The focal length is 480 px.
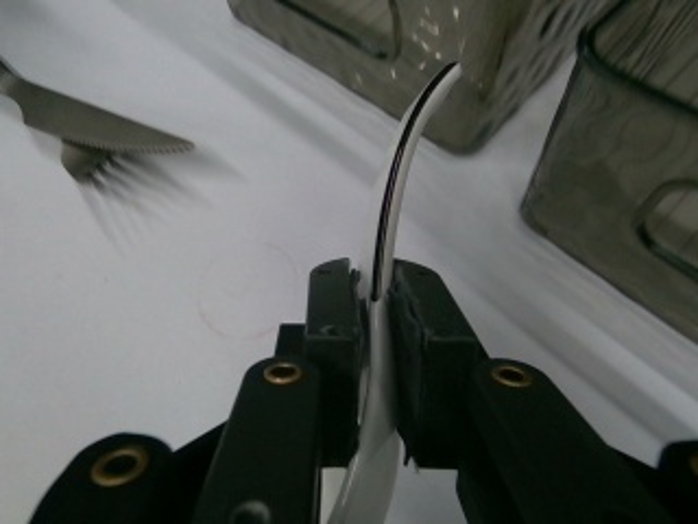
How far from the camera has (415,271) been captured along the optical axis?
9.7 centimetres

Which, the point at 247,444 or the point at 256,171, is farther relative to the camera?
the point at 256,171

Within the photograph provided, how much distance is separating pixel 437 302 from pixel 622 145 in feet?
0.23

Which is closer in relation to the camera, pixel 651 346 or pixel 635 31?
pixel 635 31

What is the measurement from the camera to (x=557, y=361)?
15.3 centimetres

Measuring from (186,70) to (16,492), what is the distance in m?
0.19

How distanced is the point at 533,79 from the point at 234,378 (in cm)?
15.6

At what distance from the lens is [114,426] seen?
0.16 meters

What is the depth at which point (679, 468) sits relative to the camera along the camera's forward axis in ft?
0.18

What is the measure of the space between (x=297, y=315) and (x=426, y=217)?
60 mm

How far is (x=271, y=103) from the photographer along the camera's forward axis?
212 mm

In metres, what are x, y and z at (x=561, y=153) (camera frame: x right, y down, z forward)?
(0.059, -0.030, 0.135)

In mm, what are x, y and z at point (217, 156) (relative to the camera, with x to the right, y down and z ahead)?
(-58, -46, 204)

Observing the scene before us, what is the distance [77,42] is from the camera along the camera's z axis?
0.25 m

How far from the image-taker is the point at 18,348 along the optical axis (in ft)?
0.58

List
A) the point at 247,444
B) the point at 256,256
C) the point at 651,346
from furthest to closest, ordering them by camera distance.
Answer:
the point at 256,256 → the point at 651,346 → the point at 247,444

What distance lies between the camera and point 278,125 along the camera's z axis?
0.21 m

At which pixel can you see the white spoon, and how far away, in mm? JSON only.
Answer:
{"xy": [395, 191], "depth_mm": 101}
